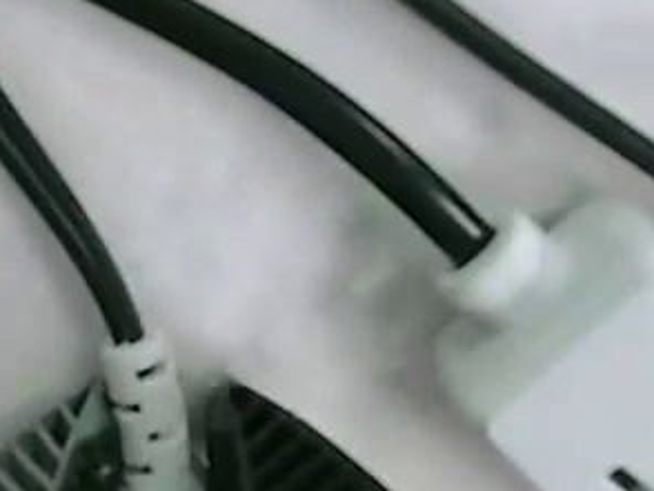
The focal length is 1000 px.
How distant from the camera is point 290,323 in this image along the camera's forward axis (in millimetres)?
123

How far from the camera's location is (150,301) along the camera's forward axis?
4.71 inches

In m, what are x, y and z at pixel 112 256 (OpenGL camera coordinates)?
(-0.025, -0.001, -0.116)

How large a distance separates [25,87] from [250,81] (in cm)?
2.5

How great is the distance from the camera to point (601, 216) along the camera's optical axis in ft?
0.367

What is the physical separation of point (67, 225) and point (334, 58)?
3.5cm

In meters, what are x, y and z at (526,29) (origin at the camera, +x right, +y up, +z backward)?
(0.021, 0.023, -0.110)

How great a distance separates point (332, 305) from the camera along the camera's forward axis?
123 mm

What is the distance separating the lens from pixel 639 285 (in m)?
0.107

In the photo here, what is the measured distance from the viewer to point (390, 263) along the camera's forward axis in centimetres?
12.2

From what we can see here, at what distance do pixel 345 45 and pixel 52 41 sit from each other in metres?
0.032

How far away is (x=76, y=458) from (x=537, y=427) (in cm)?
5.0

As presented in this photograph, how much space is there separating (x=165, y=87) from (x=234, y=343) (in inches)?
1.31

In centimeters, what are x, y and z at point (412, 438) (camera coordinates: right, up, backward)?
(1.1, -2.5, -13.2)

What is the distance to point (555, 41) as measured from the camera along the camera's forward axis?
11.1cm

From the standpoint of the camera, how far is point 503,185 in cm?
12.1

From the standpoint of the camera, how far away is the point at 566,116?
0.369 feet
